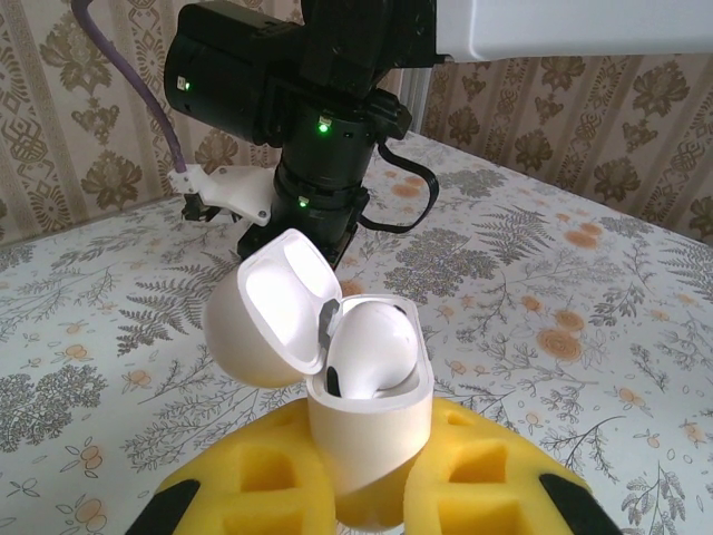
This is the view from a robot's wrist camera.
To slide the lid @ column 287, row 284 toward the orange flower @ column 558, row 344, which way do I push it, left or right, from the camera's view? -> right
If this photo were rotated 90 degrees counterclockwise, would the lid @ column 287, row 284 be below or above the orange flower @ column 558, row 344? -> below
